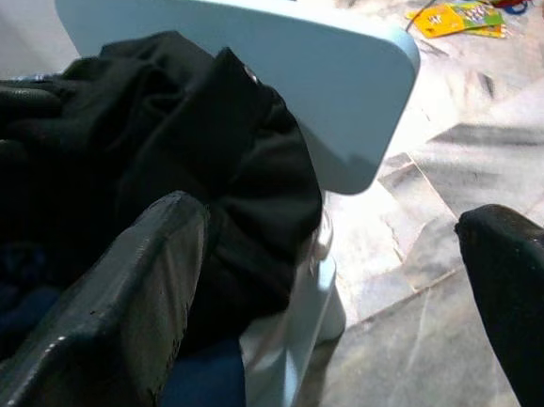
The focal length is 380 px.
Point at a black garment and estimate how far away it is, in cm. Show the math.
Position in the image: (155, 118)
Endpoints: (23, 240), (304, 145)
Apparent size = √((304 - 23)² + (240 - 145)²) = 297 px
Real size ≈ 18.0 cm
Distance from the camera = focal length · real size / apparent size = 380 · 18.0 / 297 = 23.0 cm
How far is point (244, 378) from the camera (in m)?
0.207
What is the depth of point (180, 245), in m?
0.081
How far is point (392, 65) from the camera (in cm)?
29.3
